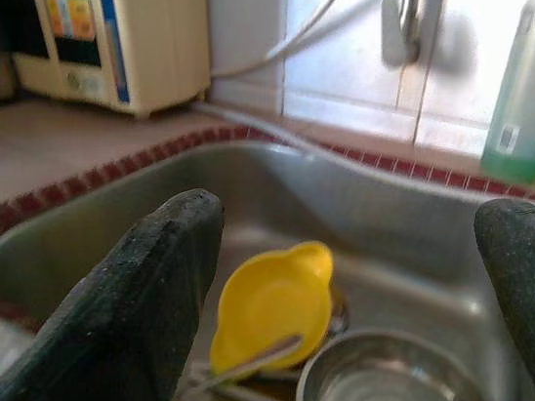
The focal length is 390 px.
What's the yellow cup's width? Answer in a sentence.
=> The real width of the yellow cup is roughly 10.7 centimetres.
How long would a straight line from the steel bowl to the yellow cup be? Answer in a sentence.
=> From the steel bowl to the yellow cup it is 13.7 centimetres.
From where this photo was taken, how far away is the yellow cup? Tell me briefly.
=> The camera depth at the yellow cup is 38.0 centimetres.
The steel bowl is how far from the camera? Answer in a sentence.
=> Measured from the camera, the steel bowl is 33.8 centimetres away.
